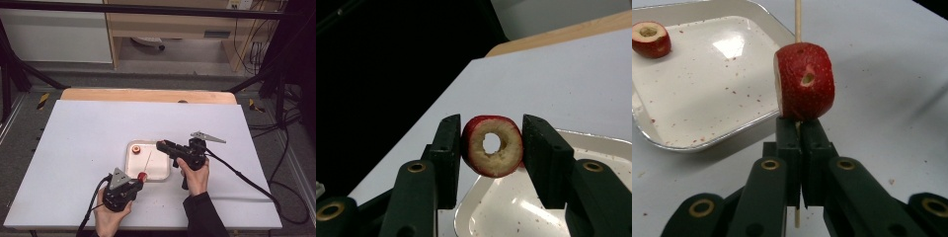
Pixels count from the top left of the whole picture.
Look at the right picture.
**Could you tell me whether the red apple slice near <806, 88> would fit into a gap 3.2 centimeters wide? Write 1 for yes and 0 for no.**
1

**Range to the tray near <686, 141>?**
13.8 centimeters.

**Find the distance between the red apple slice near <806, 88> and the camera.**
7.3 centimeters.

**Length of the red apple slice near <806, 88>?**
2.9 centimeters.

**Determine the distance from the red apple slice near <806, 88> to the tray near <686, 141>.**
9.7 centimeters.

